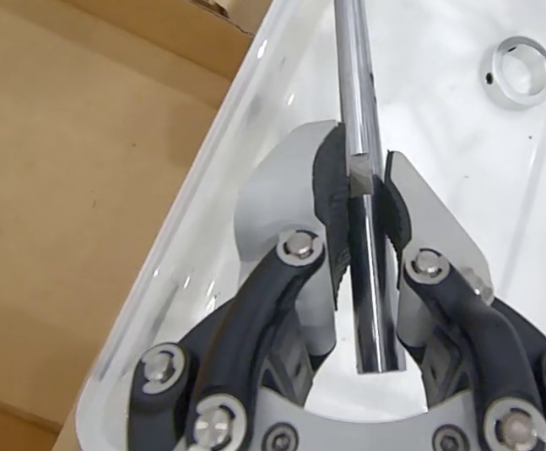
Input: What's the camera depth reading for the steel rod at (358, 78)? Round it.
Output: approximately 0.14 m
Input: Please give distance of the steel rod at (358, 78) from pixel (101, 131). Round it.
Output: approximately 0.15 m
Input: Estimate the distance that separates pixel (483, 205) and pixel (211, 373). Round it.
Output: approximately 0.22 m
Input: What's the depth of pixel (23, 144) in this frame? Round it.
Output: approximately 0.23 m
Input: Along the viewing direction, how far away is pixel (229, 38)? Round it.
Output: approximately 0.18 m
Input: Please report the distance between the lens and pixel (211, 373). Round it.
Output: approximately 0.07 m
